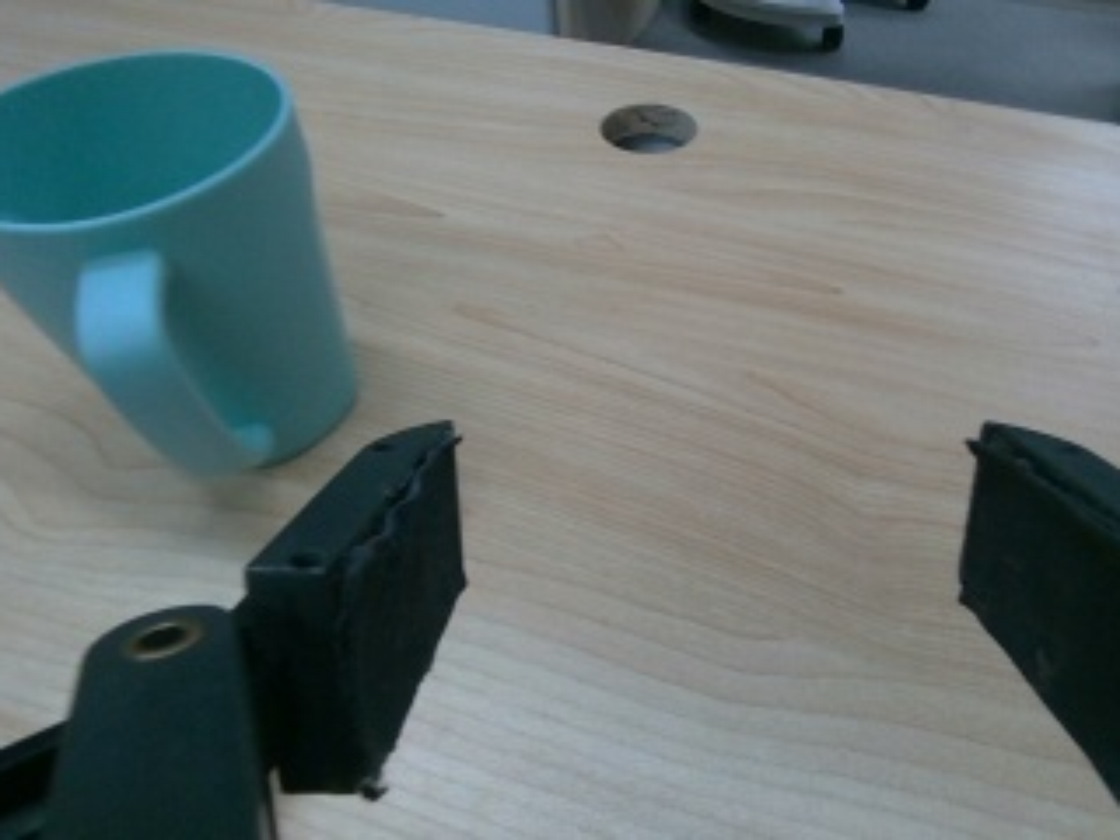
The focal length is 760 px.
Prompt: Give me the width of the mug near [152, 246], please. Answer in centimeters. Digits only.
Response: 8.4

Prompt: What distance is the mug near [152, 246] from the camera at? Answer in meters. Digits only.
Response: 0.173

